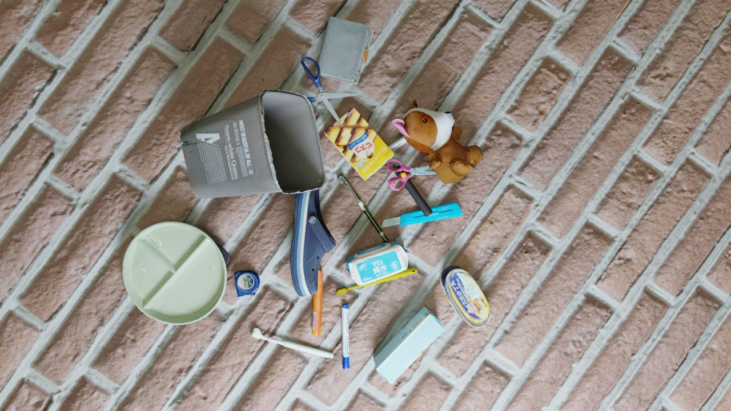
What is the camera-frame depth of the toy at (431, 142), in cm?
113.2
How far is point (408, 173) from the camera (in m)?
1.155
